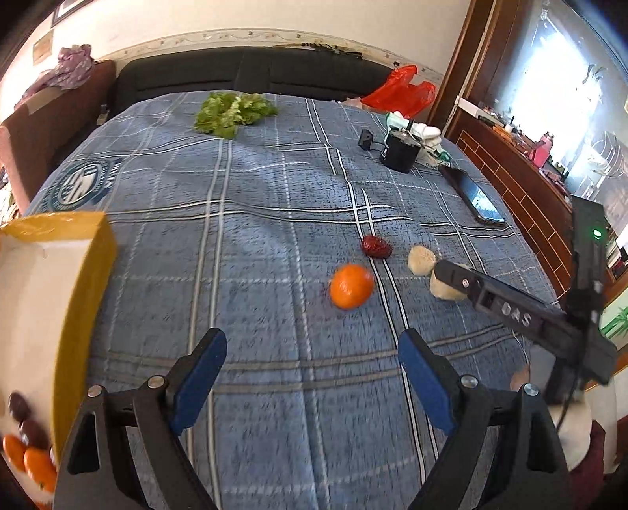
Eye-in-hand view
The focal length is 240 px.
> Give the pixel coordinates of a blue plaid cloth. Format: JSON
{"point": [274, 220]}
> Between point (238, 122) and point (398, 319), which is at greater depth? Format: JSON
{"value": "point (238, 122)"}
> Is the red date at (376, 246) nearer than 10 centimetres to the camera or not? Format: JSON
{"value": false}
> Camera distance of the orange at (350, 287), in centimeters? Roughly is fine. Format: JSON
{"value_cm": 17}
